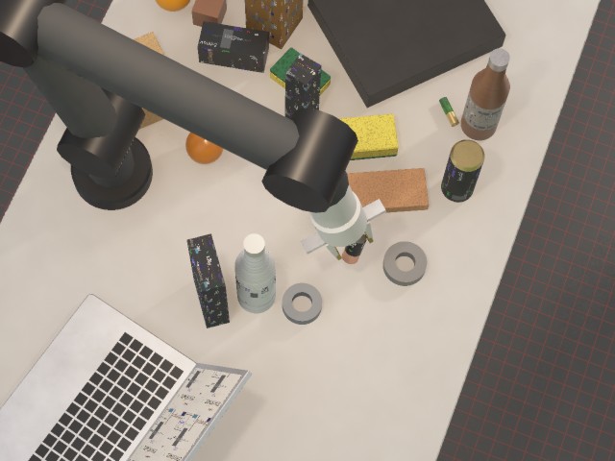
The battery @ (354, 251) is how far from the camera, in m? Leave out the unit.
2.07
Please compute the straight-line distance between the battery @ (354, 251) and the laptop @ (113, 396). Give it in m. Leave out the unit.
0.42
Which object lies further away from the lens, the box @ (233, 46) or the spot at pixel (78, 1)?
spot at pixel (78, 1)
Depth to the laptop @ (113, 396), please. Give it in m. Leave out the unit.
2.07
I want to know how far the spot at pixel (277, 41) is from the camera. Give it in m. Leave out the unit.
2.29
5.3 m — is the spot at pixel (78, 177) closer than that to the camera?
Yes.
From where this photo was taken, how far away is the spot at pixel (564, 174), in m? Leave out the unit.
3.00
